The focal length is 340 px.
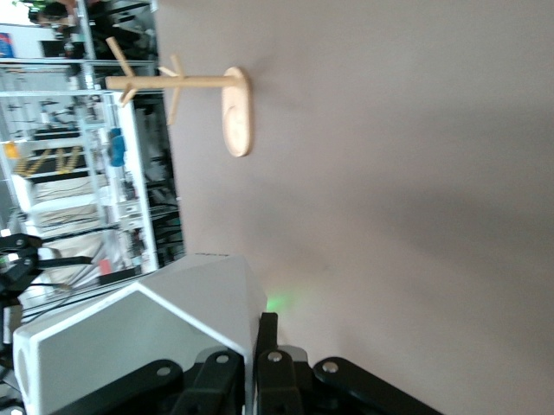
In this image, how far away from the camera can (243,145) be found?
2.852ft

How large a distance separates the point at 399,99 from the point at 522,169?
0.18 metres

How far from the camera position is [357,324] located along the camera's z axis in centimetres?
62.8

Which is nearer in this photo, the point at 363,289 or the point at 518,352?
the point at 518,352

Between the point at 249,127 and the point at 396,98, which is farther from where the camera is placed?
the point at 249,127

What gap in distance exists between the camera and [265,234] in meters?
0.89

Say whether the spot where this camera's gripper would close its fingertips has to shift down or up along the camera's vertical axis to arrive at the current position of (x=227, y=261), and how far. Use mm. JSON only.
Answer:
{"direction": "up", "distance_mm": 27}

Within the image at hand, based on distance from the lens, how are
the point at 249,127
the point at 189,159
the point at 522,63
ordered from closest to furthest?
the point at 522,63 < the point at 249,127 < the point at 189,159

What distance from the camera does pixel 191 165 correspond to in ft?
4.43

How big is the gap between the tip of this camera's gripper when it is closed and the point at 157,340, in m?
0.07

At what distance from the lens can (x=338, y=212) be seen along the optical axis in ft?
2.01

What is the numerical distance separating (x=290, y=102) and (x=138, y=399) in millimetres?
639

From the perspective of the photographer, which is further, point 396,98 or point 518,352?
point 396,98

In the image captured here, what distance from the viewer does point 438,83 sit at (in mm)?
402

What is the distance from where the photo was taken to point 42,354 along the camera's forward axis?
0.15 m

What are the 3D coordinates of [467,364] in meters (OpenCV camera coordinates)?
(0.252, 0.208, 0.443)

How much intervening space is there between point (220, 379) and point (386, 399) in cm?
5.0

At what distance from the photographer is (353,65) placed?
1.676 ft

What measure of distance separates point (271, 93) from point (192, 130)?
23.90 inches

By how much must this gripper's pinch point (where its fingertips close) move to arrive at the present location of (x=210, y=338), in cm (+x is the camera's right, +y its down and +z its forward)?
(-3.1, 2.0, 4.1)

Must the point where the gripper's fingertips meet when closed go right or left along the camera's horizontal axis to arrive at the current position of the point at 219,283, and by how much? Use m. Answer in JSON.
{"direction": "left", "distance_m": 0.021}

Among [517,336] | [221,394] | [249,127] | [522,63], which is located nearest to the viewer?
[221,394]

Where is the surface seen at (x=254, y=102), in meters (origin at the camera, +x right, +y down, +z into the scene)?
(-0.058, -0.255, 0.801)

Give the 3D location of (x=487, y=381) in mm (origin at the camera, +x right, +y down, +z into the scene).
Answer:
(266, 221, 423)

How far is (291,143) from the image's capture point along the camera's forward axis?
2.302 ft

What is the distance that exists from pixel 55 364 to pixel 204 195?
1.13 metres

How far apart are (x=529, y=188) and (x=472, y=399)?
29.9 cm
